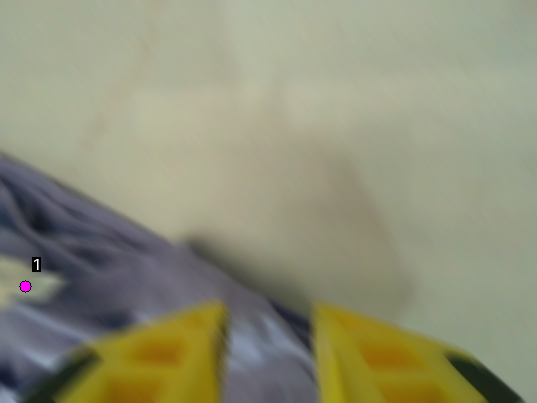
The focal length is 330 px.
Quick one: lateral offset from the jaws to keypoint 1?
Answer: 10.1 cm left
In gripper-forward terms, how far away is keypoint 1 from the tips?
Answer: 3.4 cm
